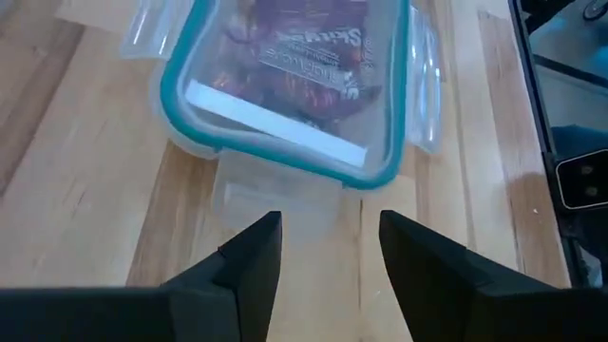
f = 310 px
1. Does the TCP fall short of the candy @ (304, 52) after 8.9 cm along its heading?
Yep
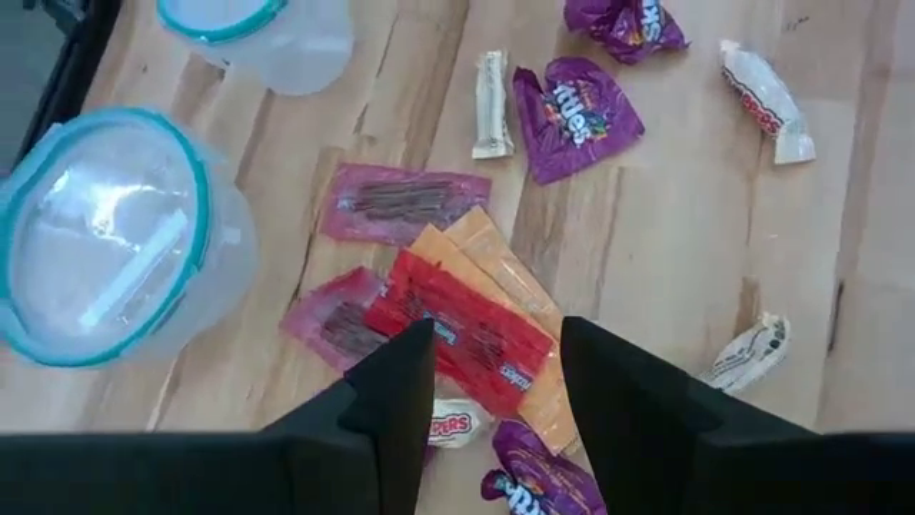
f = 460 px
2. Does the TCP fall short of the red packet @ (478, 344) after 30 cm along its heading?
Nope
